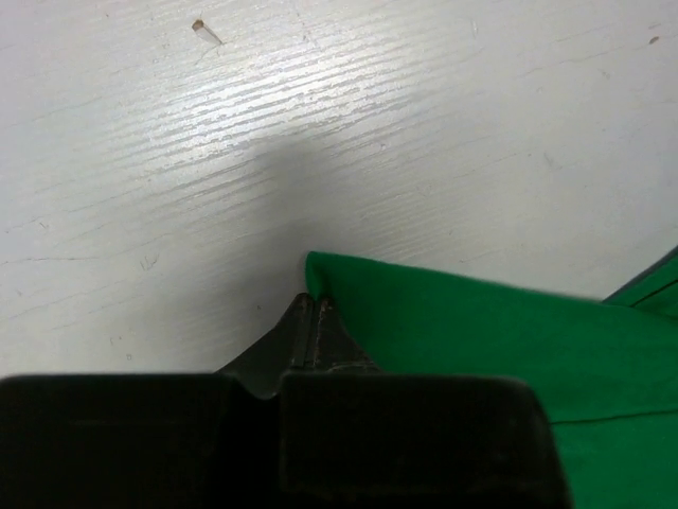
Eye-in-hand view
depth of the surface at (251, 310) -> 14.9 centimeters
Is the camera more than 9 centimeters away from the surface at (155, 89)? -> yes
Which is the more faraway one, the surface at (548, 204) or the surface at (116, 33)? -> the surface at (548, 204)
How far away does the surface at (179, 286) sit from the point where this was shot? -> 14.5 centimeters
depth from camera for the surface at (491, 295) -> 15.6 centimeters
